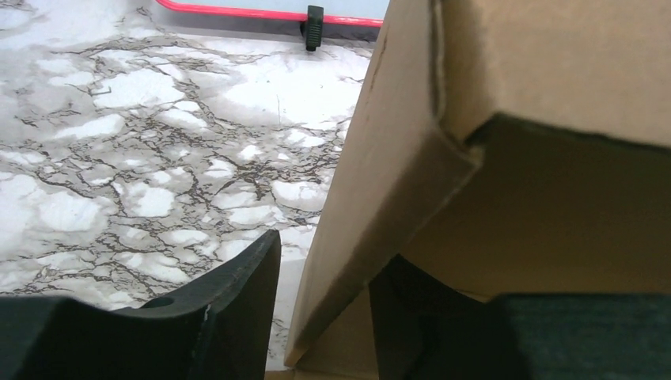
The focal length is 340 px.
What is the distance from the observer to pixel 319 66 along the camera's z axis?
11.78 inches

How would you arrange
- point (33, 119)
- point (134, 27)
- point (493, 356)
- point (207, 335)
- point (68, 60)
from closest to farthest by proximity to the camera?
1. point (493, 356)
2. point (207, 335)
3. point (33, 119)
4. point (68, 60)
5. point (134, 27)

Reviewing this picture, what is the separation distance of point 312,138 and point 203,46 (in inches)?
5.06

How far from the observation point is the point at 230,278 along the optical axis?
91 millimetres

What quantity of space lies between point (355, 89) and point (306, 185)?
0.108m

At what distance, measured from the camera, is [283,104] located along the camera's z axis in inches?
10.61

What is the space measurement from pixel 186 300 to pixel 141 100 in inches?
8.75

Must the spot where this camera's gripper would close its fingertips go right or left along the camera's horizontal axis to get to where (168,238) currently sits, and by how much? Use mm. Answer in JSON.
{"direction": "left", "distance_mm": 92}

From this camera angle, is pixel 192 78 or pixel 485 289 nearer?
pixel 485 289

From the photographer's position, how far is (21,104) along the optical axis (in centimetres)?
22.6

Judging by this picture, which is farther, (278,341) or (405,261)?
(278,341)

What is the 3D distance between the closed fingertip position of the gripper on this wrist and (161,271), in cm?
10.2

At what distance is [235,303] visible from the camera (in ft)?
0.253

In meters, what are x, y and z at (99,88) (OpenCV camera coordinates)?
(-0.172, -0.076, 0.244)

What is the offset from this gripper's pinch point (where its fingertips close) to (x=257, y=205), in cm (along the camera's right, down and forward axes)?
(-4.5, -1.1, 7.1)

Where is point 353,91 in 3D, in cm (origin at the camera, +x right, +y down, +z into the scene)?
(1.2, -8.7, 29.1)

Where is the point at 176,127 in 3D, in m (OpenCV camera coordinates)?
(-0.114, -0.047, 0.239)

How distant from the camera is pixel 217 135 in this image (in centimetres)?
24.2

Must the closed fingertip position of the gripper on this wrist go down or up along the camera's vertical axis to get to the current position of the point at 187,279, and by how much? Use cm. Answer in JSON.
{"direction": "down", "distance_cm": 2.9}

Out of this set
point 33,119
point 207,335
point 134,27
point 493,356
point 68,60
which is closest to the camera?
point 493,356

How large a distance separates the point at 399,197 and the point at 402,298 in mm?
34

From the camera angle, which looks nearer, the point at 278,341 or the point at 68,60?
the point at 278,341

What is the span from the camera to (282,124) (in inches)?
10.16

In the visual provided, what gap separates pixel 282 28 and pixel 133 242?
0.746 ft

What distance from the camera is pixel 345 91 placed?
0.290 meters

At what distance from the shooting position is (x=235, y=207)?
21.7 cm

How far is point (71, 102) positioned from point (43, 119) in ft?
0.068
